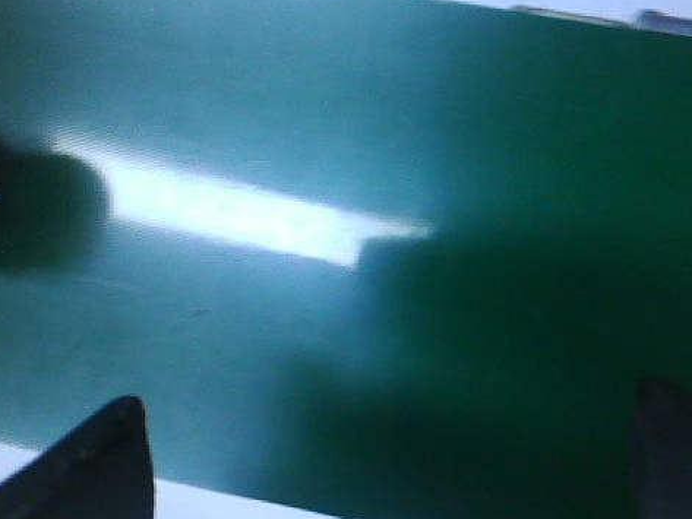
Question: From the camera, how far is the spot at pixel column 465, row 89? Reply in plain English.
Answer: The spot at pixel column 465, row 89 is at a depth of 196 mm.

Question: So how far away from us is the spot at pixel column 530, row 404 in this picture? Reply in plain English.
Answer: From where the picture was taken, the spot at pixel column 530, row 404 is about 195 mm away.

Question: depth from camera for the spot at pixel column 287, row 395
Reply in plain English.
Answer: From the lens, the spot at pixel column 287, row 395 is about 201 mm away.

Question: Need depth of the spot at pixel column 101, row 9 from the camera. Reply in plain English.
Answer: The distance between the camera and the spot at pixel column 101, row 9 comes out to 206 mm.

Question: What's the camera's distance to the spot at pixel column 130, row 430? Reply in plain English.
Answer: From the look of it, the spot at pixel column 130, row 430 is 107 mm from the camera.

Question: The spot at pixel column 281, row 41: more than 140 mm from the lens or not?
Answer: Yes.

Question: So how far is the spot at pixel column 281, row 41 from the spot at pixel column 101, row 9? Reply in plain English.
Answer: As the crow flies, the spot at pixel column 281, row 41 to the spot at pixel column 101, row 9 is 51 mm.

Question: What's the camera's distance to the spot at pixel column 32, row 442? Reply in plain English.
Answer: Along the camera's viewing axis, the spot at pixel column 32, row 442 is 209 mm out.

